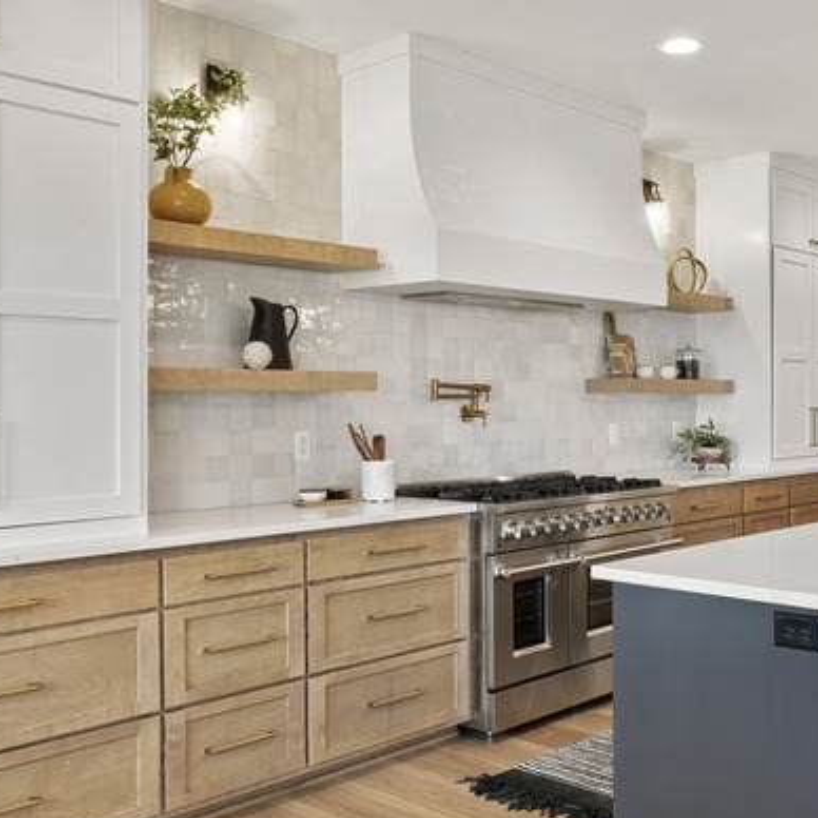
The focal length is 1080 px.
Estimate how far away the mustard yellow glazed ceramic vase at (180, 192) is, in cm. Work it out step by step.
Opposite edges: (147, 199), (211, 199)
Physical size: about 20.6 cm
Size in the image = 211 - 147 = 64 px
Depth = focal length * physical size / size in the image = 1080 * 20.6 / 64 = 347.6 cm
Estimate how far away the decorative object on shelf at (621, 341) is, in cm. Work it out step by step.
Opposite edges: (612, 312), (615, 377)
Physical size: about 33.6 cm
Size in the image = sqrt((615 - 612)^2 + (377 - 312)^2) = 65 px
Depth = focal length * physical size / size in the image = 1080 * 33.6 / 65 = 558.3 cm
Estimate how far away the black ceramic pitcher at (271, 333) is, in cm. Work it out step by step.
Opposite edges: (274, 301), (274, 369)
Physical size: about 24.2 cm
Size in the image = 369 - 301 = 68 px
Depth = focal length * physical size / size in the image = 1080 * 24.2 / 68 = 384.4 cm
